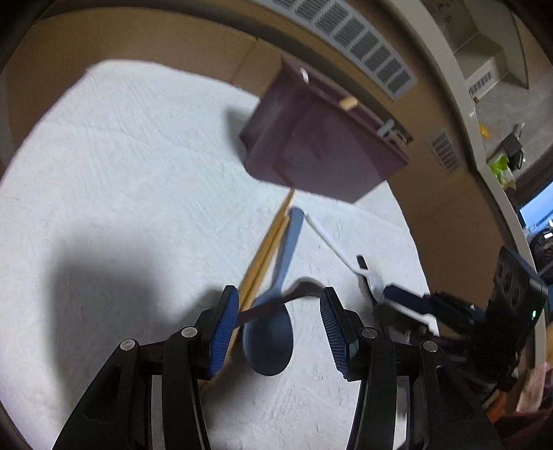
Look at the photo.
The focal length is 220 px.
Find the depth of point (312, 364). Reply in plain English.

5.4 in or so.

quick q: point (255, 105) farther from cam than point (297, 92)?

Yes.

For this image, is the camera closer to point (250, 323) or not, when compared with point (131, 307)?

No.

